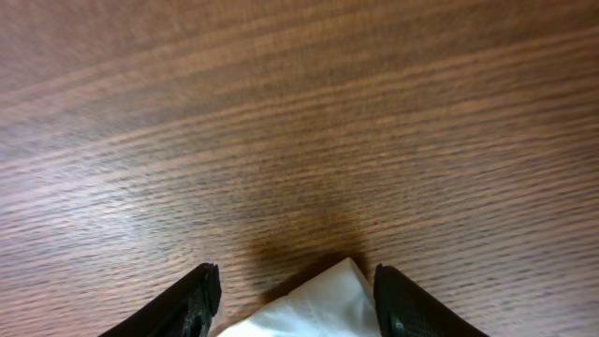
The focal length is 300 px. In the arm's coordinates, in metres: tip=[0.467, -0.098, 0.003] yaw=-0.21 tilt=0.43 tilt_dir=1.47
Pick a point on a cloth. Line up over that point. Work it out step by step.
Cloth: pixel (328, 309)
Spot straight below the gripper: (297, 267)
Error right in the picture ≈ 0.010 m
Error up in the picture ≈ -0.011 m
Picture right, in the arm's axes = (cos(yaw), sin(yaw)) = (cos(-0.21), sin(-0.21)) = (0.978, -0.208)
Picture up, in the arm's axes = (-sin(yaw), cos(yaw)) = (0.208, 0.978)
Move = error right * picture right + error up * picture up = 0.010 * (0.978, -0.208) + (-0.011) * (0.208, 0.978) = (0.007, -0.013) m
Target = tip + move = (0.467, -0.098) + (0.007, -0.013) = (0.474, -0.111) m
Distance to move = sqrt(0.007^2 + (-0.013)^2) = 0.015 m
Lined up already (within 0.02 m)? 0.015 < 0.02, so yes
